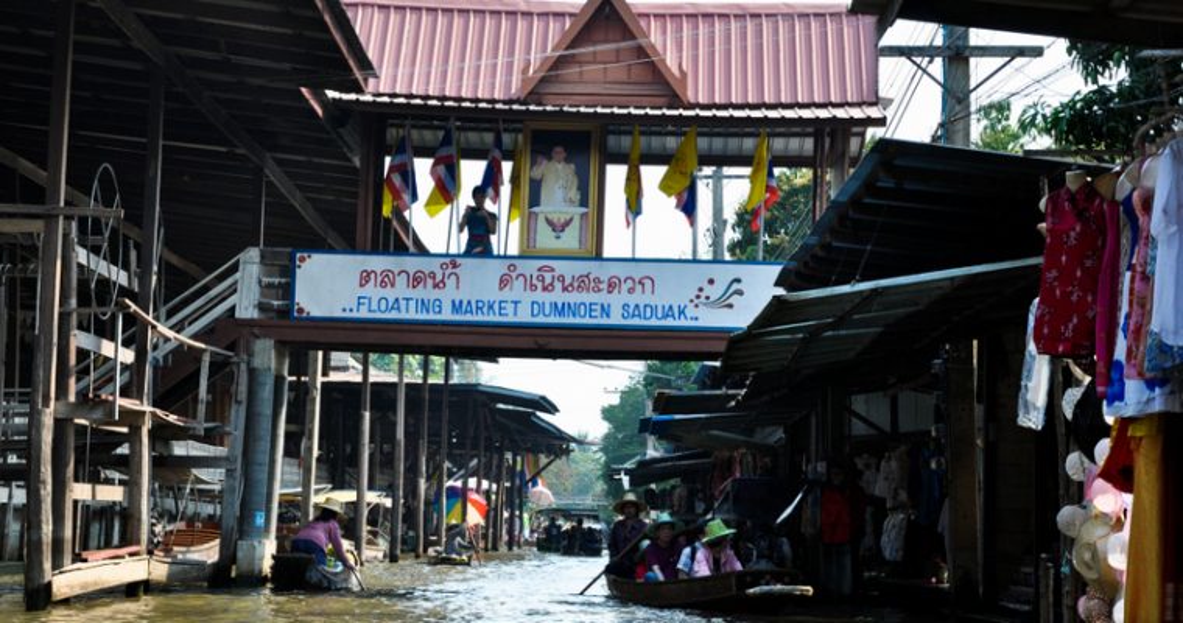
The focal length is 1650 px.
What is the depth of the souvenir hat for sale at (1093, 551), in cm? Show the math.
Edges: (1101, 515), (1110, 597)
Actual span ≈ 37.5 cm
Span in pixels = √((1110 - 1101)² + (597 - 515)²) = 82 px
Distance = focal length · actual span / span in pixels = 1650 · 37.5 / 82 = 754.6 cm
